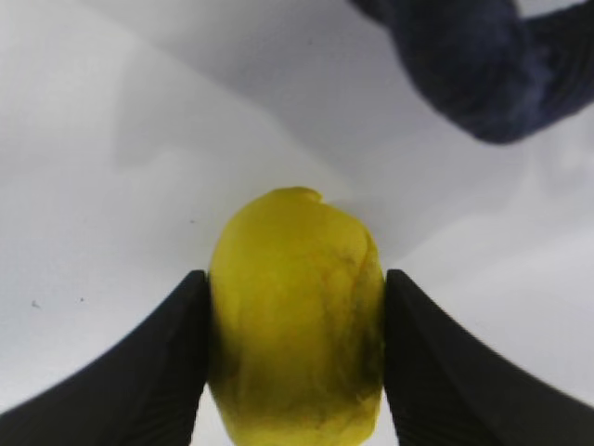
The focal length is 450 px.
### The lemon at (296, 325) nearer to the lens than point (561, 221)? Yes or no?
Yes

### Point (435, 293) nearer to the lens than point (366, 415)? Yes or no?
No

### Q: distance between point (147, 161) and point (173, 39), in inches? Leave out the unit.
1.4

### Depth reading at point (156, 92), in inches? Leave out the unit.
5.1

